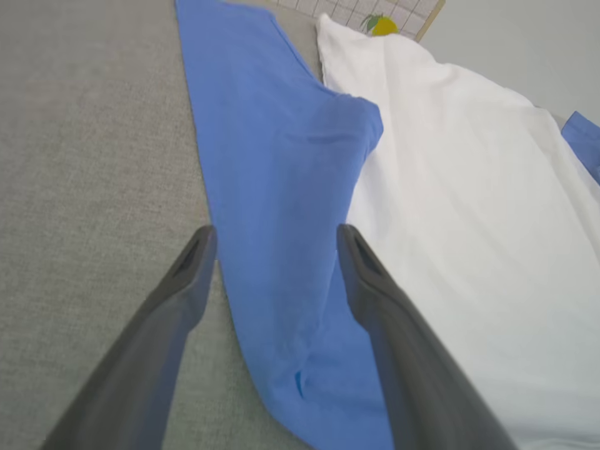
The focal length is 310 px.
### Relative to the camera, is the spot at (165, 252) farther off than the blue sleeve near (272, 155)? Return a boolean.
false

### Tell me the distance from the camera to the spot at (11, 252).
Close to 133 mm.

### What distance is the spot at (207, 102) from the camera at?
Its depth is about 216 mm.

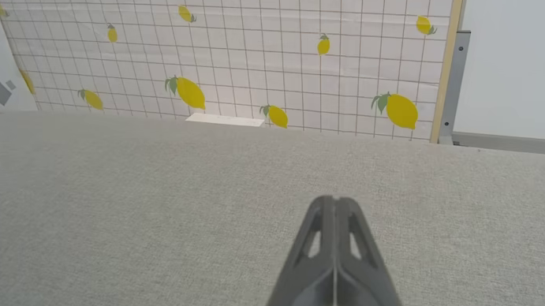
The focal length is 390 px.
### Relative to the camera, is the spot at (392, 248) farther off than the spot at (0, 66)? Return a boolean.
false

### Tell me the distance from the camera to the spot at (273, 65).
Close to 1024 mm.

### What distance is the spot at (246, 19) from the camera at?
Its depth is about 990 mm.

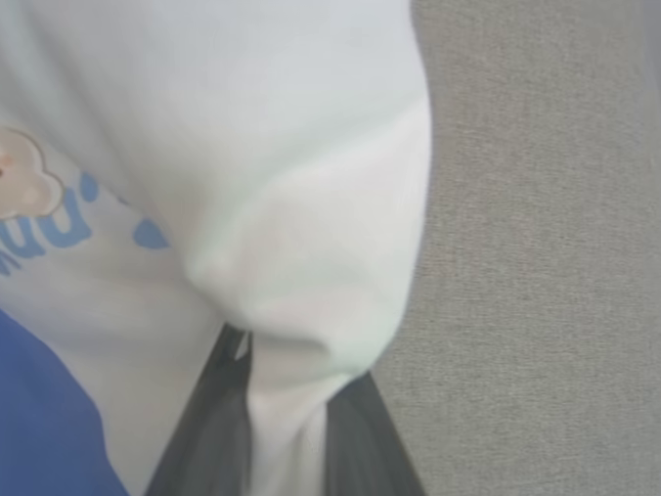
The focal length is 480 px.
### Relative to the camera, is the spot at (424, 8) farther off than the spot at (359, 435)? Return a boolean.
true

### Tell me the distance from the camera to the spot at (649, 480).
Close to 242 mm.

### What distance is the spot at (659, 154) from the camera at?
Its depth is about 289 mm.

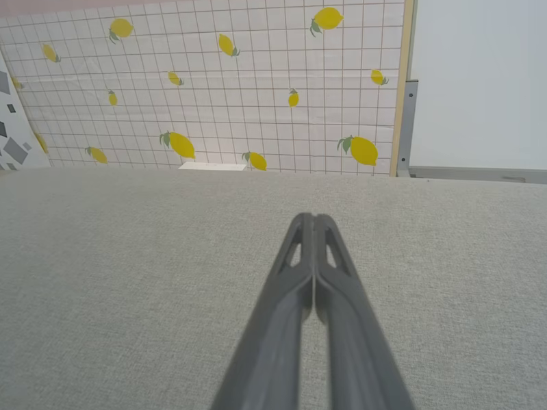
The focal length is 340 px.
### Relative to the camera, is the spot at (374, 53) farther off than the spot at (213, 231)? Return a boolean.
true

### Tell me the distance from the camera to the spot at (496, 211).
Close to 387 mm.

### What distance is the spot at (226, 116) from the camera at?
Its depth is about 1036 mm.

